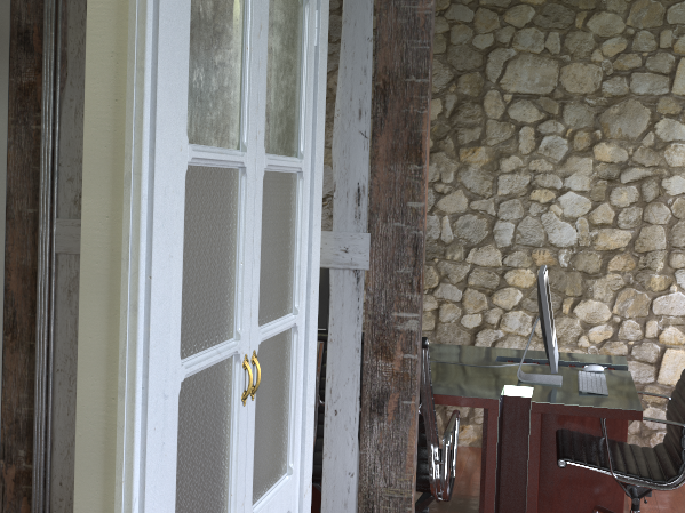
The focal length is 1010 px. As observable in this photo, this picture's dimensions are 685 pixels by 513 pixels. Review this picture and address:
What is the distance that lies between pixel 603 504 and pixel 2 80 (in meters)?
3.20

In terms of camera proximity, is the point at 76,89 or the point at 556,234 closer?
the point at 76,89

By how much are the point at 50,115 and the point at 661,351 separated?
12.6ft

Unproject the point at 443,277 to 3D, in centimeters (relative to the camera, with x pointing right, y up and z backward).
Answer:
(61, -12, -610)

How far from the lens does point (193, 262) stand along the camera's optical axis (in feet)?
6.78

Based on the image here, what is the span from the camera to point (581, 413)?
3.90 meters

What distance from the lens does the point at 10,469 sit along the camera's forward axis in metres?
3.58

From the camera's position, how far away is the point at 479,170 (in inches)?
237

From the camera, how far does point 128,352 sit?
180cm

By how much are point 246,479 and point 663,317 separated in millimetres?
3981

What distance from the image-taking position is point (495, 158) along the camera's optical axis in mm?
5989

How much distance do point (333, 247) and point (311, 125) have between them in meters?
0.54

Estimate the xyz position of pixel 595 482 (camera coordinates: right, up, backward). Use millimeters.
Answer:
(1175, -1051, -4721)

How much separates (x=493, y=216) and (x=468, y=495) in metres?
1.70

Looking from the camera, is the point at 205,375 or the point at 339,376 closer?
the point at 205,375

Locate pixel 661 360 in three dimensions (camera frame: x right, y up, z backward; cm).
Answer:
(184, -60, -584)

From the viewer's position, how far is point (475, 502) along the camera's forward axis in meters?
5.05

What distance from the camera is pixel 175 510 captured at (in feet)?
6.71

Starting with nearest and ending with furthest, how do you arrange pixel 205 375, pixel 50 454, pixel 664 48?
pixel 205 375 → pixel 50 454 → pixel 664 48

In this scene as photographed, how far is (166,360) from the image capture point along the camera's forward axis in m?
1.88

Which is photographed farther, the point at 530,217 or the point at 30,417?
the point at 530,217

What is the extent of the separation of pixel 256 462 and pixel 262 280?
46 cm

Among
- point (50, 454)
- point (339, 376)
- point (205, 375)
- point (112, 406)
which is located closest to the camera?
point (112, 406)
